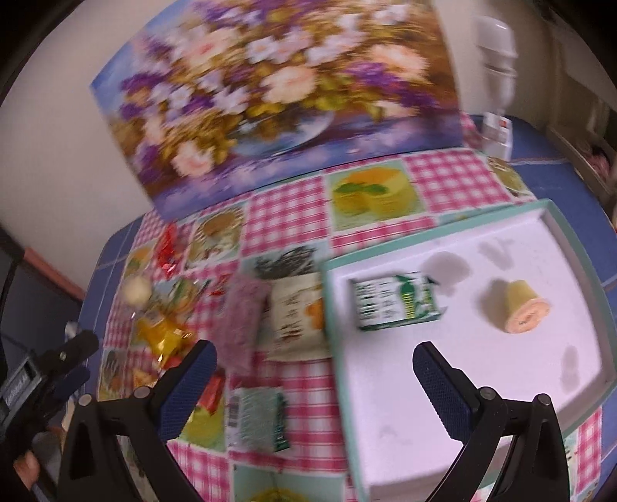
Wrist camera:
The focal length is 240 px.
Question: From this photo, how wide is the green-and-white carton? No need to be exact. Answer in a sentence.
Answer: In reality, the green-and-white carton is 43 millimeters wide.

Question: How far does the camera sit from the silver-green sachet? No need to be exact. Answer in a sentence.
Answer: The estimated depth of the silver-green sachet from the camera is 169 millimeters.

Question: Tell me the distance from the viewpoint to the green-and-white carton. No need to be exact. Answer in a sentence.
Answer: From the viewpoint of this photo, the green-and-white carton is 183 millimeters away.

